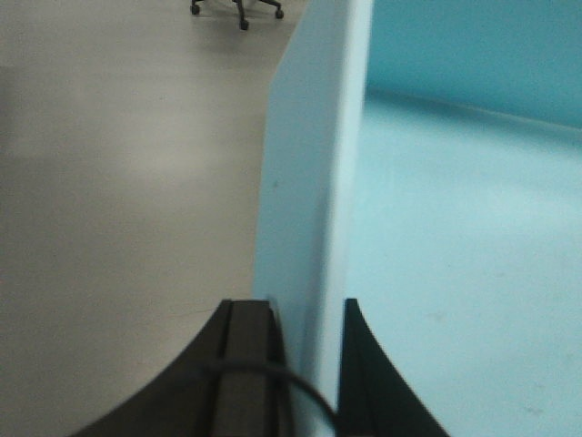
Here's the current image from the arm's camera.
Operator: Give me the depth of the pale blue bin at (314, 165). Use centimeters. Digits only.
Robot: 11.7
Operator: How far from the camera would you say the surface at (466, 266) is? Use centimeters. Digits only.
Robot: 21.1
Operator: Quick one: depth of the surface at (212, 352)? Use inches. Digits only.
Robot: 3.5
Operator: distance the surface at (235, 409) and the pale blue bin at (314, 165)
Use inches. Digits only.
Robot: 2.5
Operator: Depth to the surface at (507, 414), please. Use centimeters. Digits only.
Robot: 20.4
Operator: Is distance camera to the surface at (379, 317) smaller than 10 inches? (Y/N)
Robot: Y
